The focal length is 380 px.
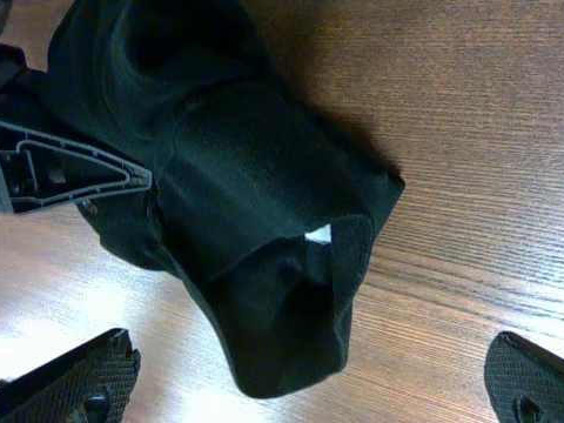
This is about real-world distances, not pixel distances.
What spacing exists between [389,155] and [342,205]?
6.8 cm

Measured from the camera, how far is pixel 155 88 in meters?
0.153

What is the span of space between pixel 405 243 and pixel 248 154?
0.107 m

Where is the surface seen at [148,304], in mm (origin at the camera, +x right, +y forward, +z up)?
(-117, 346, -83)

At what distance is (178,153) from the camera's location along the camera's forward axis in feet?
0.543

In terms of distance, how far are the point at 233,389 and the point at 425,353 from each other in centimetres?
18.1

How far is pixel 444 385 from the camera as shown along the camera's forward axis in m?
0.223

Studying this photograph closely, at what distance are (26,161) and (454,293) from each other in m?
0.235

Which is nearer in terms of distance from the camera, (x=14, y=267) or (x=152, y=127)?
(x=152, y=127)

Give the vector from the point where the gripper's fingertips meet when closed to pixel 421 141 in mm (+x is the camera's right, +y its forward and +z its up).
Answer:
(61, 86, 69)

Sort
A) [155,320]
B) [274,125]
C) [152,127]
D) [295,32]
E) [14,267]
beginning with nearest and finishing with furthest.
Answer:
[274,125] → [152,127] → [295,32] → [155,320] → [14,267]

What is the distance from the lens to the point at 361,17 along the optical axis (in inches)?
6.89

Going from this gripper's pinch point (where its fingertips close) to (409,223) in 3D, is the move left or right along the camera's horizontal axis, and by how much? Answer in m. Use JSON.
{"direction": "right", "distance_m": 0.061}

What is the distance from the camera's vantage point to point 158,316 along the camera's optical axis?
34.6cm

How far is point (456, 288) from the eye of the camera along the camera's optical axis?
19.8 cm

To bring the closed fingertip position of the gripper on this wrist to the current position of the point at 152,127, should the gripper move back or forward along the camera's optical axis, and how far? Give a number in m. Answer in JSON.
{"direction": "forward", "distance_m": 0.072}

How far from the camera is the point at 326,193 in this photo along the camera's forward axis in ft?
0.452

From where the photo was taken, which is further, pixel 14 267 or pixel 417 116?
pixel 14 267

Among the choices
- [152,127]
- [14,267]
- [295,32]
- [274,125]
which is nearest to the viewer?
[274,125]

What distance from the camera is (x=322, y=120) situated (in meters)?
0.201

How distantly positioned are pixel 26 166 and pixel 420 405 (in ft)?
0.880

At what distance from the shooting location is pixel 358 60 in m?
0.182

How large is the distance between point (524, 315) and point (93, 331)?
40.3cm

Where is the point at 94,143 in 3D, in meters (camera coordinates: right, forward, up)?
(-0.094, 0.199, 0.034)

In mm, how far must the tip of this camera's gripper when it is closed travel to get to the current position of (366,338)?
160

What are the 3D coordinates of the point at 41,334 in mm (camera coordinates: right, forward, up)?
(-290, 481, -149)

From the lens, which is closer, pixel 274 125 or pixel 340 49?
pixel 274 125
